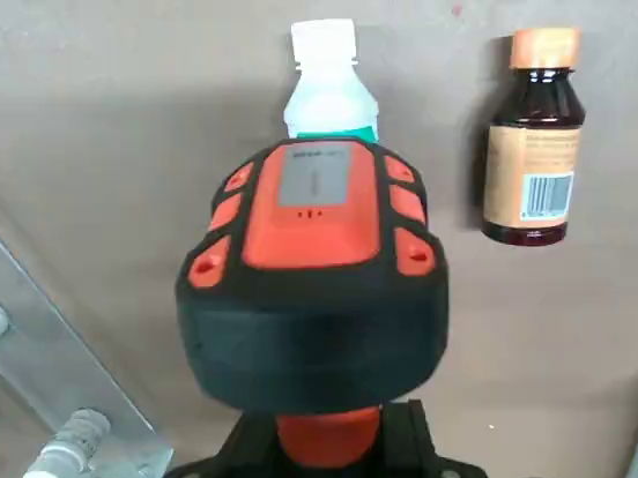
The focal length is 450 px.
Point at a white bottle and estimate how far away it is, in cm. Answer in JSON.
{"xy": [331, 103], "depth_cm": 20.0}
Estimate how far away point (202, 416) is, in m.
0.343
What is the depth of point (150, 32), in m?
0.223
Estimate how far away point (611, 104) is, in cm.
23.4
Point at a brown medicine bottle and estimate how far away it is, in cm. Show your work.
Location: (534, 132)
Edges: (517, 244), (552, 27)
Span in pixels = sqrt((552 - 517)^2 + (244 - 27)^2) = 220 px
Actual span ≈ 9.8 cm
Distance from the camera = focal length * actual span / span in pixels = 450 * 9.8 / 220 = 20.0 cm
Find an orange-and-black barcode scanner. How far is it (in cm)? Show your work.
Location: (312, 285)
Edges: (177, 282), (447, 269)
Span in pixels = sqrt((447 - 177)^2 + (282 - 269)^2) = 270 px
Actual span ≈ 5.0 cm
Distance from the camera = focal length * actual span / span in pixels = 450 * 5.0 / 270 = 8.3 cm
